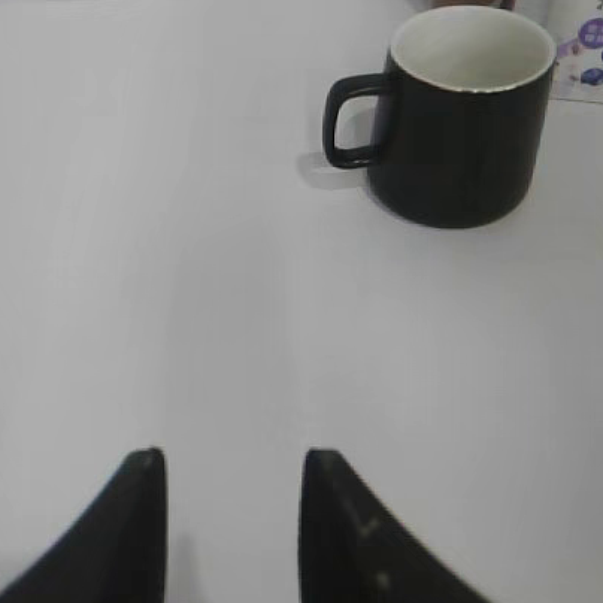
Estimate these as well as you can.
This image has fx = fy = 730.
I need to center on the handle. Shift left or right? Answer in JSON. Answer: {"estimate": "right"}
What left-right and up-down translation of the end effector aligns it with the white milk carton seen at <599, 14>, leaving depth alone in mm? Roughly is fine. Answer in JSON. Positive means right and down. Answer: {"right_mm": 219, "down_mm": -77}
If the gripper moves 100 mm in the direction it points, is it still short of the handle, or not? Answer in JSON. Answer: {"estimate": true}
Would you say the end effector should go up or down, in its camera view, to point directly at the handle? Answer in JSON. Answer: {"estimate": "up"}
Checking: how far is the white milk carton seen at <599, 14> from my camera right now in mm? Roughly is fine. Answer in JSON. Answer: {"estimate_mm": 430}
